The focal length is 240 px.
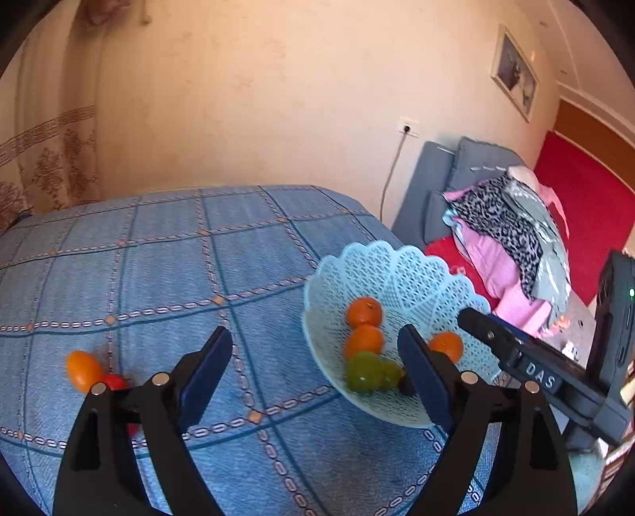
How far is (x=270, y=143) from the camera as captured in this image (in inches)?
37.86

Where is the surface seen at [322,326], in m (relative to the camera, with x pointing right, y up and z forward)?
(0.007, -0.060, 0.223)

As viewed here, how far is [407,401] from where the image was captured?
18.3 cm

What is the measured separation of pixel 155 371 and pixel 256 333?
0.351 ft

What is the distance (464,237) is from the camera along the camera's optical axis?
47.06 inches

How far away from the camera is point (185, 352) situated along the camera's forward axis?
0.190 meters

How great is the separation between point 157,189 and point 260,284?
0.908m

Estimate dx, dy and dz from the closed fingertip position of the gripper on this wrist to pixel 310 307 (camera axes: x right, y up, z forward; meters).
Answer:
(-0.003, -0.005, 0.078)

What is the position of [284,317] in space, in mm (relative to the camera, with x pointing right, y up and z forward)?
(-32, -57, 247)

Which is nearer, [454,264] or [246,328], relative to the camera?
[246,328]

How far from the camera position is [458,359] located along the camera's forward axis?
0.209m

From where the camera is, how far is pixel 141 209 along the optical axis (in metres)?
0.334

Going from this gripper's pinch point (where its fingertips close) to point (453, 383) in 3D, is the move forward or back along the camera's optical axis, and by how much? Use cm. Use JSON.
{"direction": "back", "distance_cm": 6.4}

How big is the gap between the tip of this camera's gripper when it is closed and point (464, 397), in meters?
0.086

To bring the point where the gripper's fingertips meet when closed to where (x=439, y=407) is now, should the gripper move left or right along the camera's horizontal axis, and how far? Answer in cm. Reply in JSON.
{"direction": "right", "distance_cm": 4.3}

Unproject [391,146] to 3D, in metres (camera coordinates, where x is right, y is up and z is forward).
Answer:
(0.431, 0.652, 1.215)

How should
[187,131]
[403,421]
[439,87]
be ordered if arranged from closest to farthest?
[403,421], [187,131], [439,87]

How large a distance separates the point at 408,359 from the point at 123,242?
359 mm

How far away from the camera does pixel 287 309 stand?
0.837 feet

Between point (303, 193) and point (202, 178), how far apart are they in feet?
2.192

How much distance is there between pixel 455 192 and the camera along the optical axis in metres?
1.285

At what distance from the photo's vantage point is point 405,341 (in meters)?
0.102

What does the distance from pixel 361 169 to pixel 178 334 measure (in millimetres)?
1250

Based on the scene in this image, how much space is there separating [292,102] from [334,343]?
100.2 centimetres

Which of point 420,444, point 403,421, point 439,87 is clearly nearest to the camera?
point 403,421

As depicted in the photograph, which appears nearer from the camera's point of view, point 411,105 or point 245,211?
point 245,211

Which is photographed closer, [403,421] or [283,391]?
[403,421]
